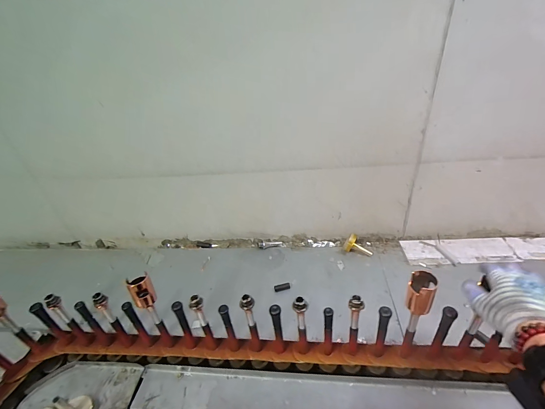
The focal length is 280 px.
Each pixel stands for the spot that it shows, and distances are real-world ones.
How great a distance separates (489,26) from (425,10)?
5.62 inches

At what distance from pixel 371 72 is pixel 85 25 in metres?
0.560

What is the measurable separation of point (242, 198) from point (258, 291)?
28.8 centimetres

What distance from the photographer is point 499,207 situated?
32.06 inches

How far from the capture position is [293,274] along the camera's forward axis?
83.3 cm

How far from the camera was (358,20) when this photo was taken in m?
0.592

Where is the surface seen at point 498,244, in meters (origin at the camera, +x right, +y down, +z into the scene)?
(0.693, 0.123, 0.860)

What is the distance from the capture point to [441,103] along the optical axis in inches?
26.13

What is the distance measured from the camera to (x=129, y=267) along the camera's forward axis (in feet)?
3.330

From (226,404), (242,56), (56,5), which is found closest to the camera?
(56,5)

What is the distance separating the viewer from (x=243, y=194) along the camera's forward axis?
87.7cm

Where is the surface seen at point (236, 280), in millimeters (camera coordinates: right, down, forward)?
(-108, 225, 836)

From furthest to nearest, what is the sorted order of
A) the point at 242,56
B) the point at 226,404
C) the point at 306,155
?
the point at 306,155 > the point at 242,56 > the point at 226,404

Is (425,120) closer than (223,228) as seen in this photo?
Yes

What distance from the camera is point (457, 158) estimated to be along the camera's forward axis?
74.0cm

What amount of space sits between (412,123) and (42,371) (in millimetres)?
1095

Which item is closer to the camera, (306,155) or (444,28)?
(444,28)

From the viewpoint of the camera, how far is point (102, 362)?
0.692m

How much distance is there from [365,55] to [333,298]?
59.9cm

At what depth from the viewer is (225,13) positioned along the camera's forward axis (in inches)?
23.20

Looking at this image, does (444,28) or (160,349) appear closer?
(444,28)

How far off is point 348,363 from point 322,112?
585 mm

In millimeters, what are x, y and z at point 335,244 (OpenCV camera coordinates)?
(211, 133, 936)
